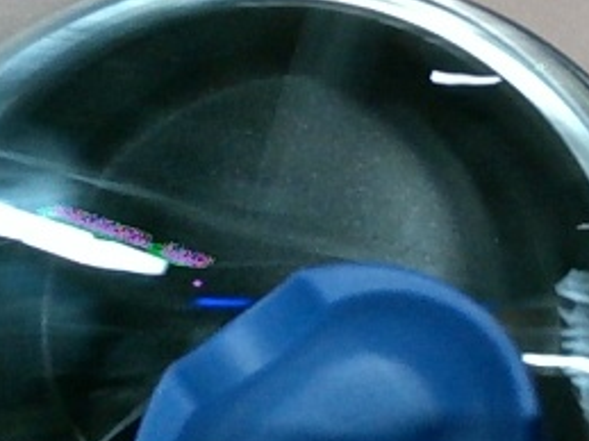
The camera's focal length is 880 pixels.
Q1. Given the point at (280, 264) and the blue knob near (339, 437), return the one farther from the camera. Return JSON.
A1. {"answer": "point at (280, 264)"}

